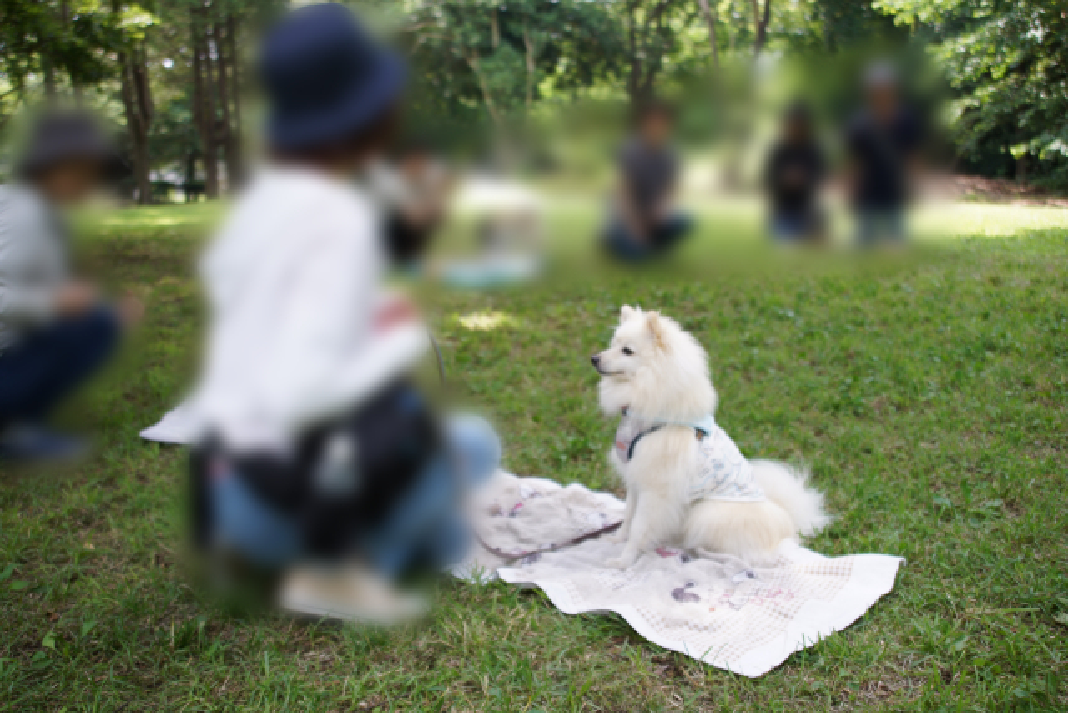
Taking its longest dimension, the black waist bag measures about 0.40 m.
Measured from the camera, the farther of the white blouse and the denim jeans located at column 399, row 530 is the denim jeans.
The black waist bag located at column 334, row 470 lies at a distance from the white blouse located at column 294, row 313 of about 0.26 m.
